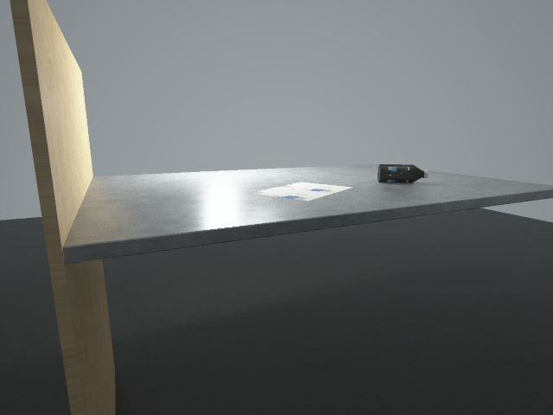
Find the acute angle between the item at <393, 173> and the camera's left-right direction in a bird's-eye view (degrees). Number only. 9
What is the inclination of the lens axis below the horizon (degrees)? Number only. 12
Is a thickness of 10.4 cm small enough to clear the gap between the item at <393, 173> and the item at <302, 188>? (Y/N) Y
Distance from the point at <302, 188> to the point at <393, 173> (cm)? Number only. 35.9
